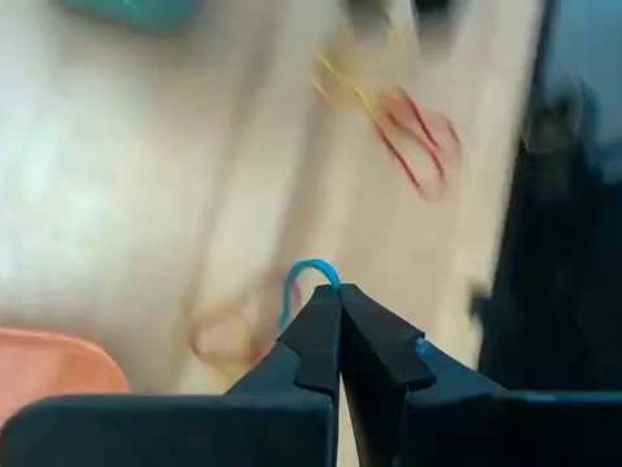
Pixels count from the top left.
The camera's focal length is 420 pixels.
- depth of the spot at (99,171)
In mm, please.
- Depth: 241 mm.
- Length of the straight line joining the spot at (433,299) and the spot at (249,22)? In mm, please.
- 239 mm
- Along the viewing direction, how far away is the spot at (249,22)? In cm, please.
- Its depth is about 28.3 cm.
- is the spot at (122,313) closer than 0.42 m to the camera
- yes
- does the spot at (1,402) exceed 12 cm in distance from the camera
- yes
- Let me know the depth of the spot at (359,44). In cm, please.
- Close to 31.5 cm.
